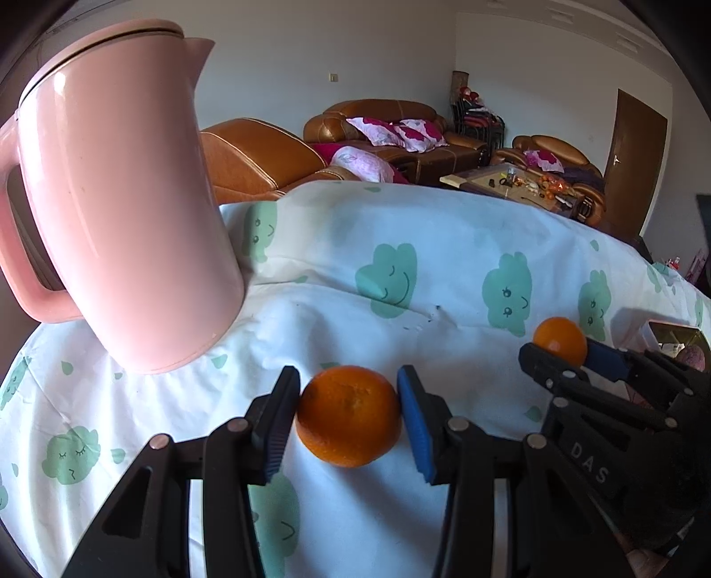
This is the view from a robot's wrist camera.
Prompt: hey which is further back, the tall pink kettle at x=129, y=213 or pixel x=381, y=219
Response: Pixel x=381, y=219, by depth.

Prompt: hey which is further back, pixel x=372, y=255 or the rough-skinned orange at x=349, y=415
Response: Pixel x=372, y=255, by depth.

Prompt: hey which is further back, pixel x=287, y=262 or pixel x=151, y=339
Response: Pixel x=287, y=262, by depth.

